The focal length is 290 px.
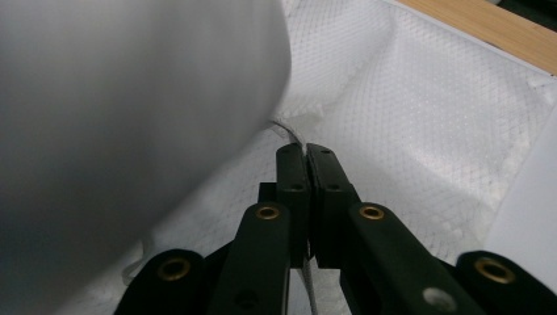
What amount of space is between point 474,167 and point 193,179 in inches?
8.34

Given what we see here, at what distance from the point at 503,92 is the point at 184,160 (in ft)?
0.878

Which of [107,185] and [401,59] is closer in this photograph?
[107,185]

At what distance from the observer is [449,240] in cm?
19.4

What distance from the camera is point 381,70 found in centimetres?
25.5

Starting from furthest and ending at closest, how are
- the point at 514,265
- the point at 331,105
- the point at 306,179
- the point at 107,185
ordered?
the point at 331,105 > the point at 107,185 > the point at 306,179 > the point at 514,265

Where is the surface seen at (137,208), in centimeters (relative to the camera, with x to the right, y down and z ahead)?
(-9.6, 3.5, 19.3)

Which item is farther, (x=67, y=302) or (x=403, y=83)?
(x=403, y=83)

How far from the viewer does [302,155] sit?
111 mm

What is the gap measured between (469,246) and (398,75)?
0.486 feet

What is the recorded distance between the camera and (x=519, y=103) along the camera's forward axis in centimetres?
23.7

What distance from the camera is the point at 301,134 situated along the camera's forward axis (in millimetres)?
229

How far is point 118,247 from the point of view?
0.631 feet

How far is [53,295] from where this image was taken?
0.579ft

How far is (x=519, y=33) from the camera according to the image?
270 mm

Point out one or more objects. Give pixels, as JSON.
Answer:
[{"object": "white mesh bag", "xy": [422, 125]}]

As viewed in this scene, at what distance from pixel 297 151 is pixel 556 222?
21.4 centimetres

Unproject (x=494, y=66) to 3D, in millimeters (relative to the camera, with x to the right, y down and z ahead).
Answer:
(192, -81, 251)
